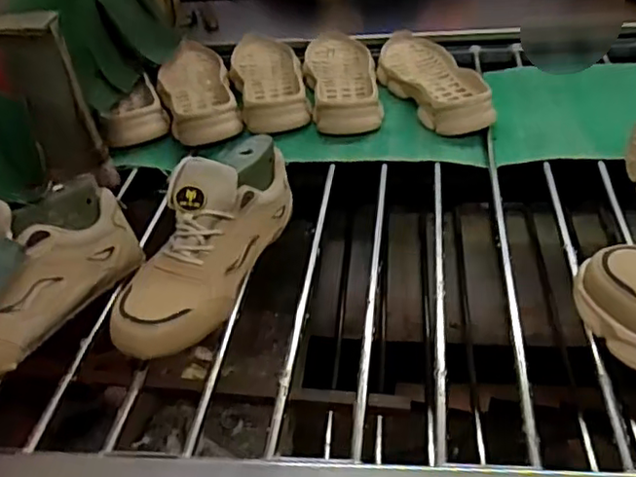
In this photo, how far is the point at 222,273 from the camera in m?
0.606

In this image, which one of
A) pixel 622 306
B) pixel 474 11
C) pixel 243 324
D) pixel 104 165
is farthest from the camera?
pixel 474 11

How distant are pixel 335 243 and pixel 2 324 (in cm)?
68.4

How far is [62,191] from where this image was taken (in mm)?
633

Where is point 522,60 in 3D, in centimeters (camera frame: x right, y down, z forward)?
(35.1, -30.5, 103.3)

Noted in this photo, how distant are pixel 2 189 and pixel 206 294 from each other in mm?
304

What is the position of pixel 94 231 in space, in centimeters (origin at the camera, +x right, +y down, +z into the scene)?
(-23.2, -0.8, 64.8)

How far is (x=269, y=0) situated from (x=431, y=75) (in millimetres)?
519

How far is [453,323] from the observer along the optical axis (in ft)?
3.315

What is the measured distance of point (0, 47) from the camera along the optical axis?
0.703 meters

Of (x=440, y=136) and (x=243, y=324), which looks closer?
(x=440, y=136)

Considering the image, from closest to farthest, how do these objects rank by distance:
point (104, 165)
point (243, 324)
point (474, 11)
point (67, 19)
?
point (104, 165) < point (67, 19) < point (243, 324) < point (474, 11)

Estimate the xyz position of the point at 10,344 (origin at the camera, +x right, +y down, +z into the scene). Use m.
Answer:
(-0.286, 0.098, 0.584)

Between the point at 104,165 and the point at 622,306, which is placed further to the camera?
the point at 104,165

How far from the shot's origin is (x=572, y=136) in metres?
0.798

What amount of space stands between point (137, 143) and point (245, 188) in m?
0.351

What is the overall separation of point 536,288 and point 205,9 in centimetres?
83.4

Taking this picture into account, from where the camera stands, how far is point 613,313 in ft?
1.704

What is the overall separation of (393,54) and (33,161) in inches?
22.65

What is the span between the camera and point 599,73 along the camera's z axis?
915 mm

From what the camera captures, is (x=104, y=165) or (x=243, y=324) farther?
(x=243, y=324)

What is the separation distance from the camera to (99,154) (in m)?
0.785

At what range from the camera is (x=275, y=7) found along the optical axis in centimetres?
127.9
